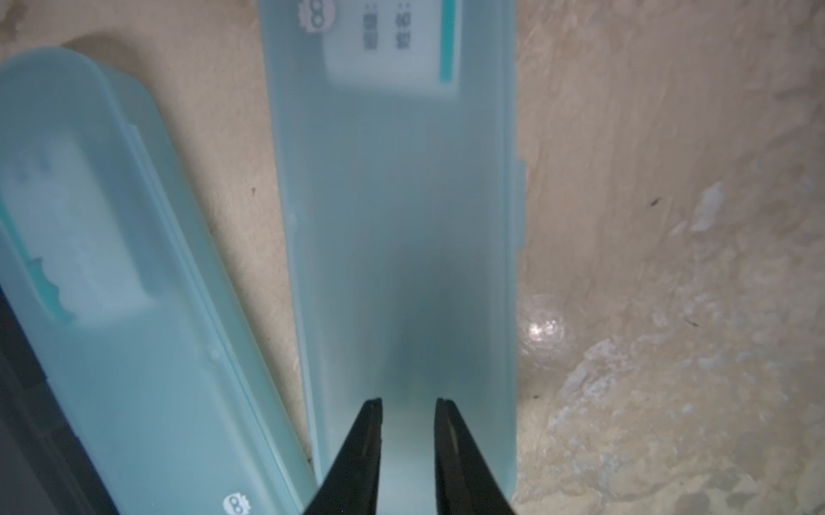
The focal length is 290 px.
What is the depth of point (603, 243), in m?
0.103
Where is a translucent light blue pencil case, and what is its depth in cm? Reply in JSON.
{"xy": [391, 79], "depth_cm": 9.8}
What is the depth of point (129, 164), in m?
0.101
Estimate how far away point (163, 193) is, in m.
0.103
